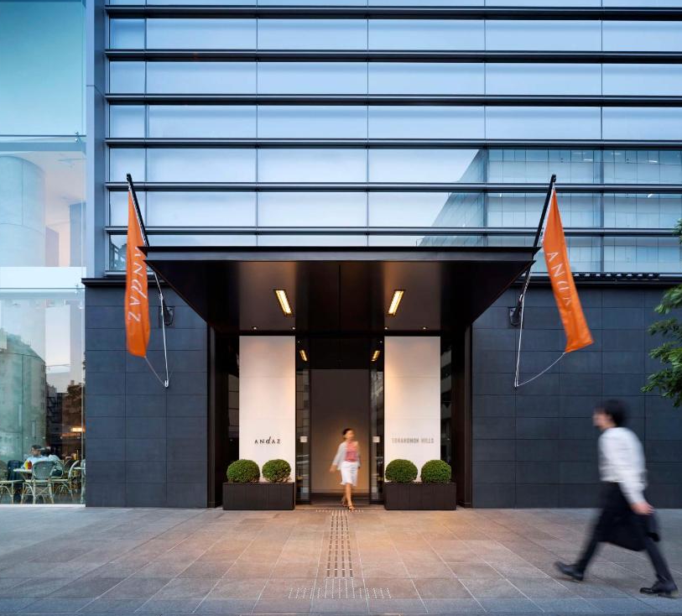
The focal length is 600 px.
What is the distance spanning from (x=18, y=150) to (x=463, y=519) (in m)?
13.5

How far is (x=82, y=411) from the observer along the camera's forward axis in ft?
46.6

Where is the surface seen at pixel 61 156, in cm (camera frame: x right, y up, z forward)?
(-682, 370, 1481)

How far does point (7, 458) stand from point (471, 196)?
41.2 feet

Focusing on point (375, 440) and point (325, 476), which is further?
point (325, 476)

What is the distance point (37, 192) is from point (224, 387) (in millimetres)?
6686

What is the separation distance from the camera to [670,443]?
1362cm

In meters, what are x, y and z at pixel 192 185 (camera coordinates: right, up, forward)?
(-3.49, 2.89, 14.21)

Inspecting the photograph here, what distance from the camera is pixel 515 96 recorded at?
14.4 metres

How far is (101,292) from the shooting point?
13847 millimetres

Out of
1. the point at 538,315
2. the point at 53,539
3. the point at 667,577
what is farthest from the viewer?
the point at 538,315

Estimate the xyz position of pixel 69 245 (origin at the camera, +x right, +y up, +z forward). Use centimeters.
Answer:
(-654, 150, 1456)

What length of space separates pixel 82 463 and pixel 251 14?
11375 mm

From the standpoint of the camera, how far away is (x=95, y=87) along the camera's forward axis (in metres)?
14.1

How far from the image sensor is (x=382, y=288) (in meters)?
10.6

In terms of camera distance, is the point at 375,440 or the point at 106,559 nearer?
the point at 106,559

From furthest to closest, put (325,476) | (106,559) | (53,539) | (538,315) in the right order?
(325,476), (538,315), (53,539), (106,559)

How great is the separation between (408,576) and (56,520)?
7891 mm

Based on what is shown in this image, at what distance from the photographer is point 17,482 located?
14.1m

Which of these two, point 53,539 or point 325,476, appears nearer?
point 53,539

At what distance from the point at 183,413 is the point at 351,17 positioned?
10.2 meters

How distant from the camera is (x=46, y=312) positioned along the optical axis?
14595mm

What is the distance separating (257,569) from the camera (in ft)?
25.9
